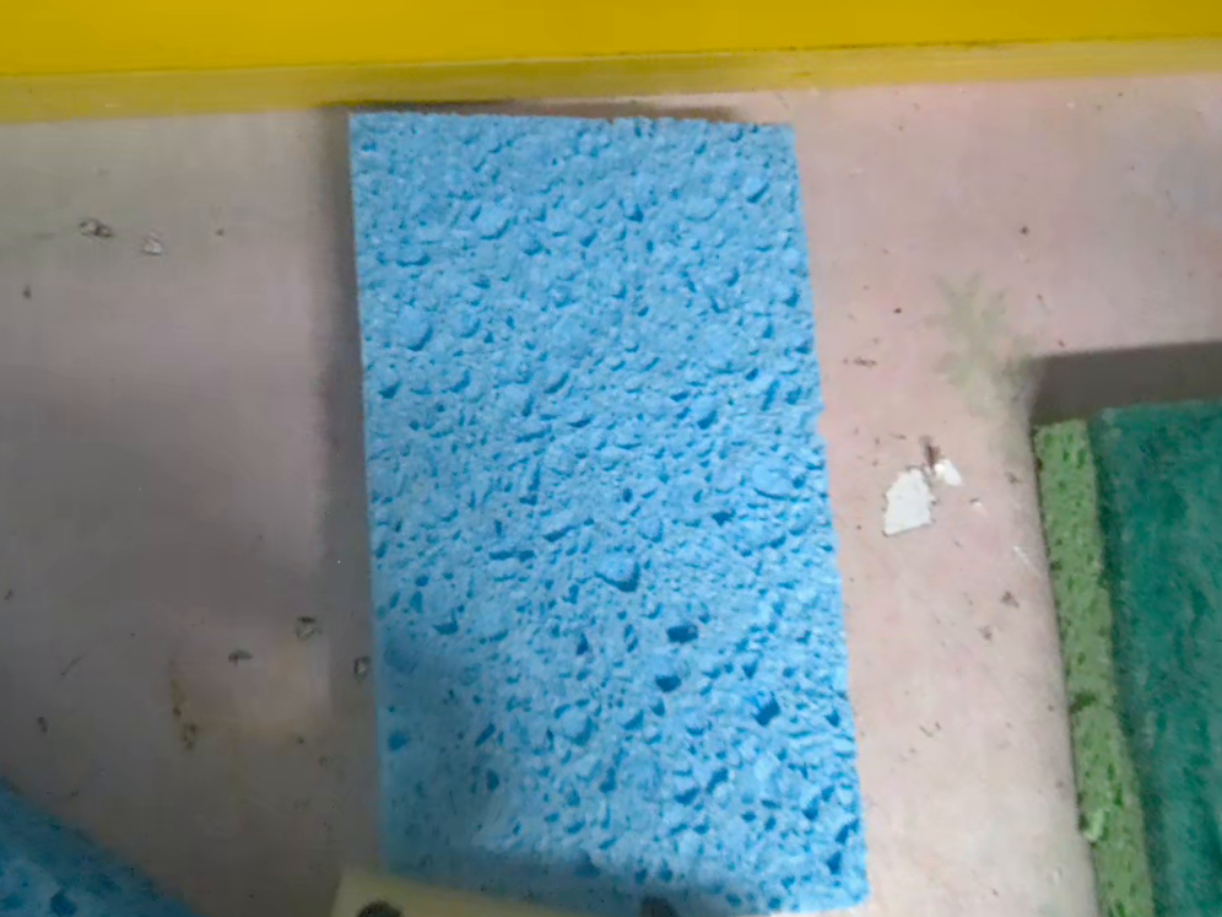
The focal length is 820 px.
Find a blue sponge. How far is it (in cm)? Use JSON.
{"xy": [603, 543], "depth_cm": 13.0}
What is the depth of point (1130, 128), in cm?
16.8
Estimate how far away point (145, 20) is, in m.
0.13
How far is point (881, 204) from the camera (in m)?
0.16
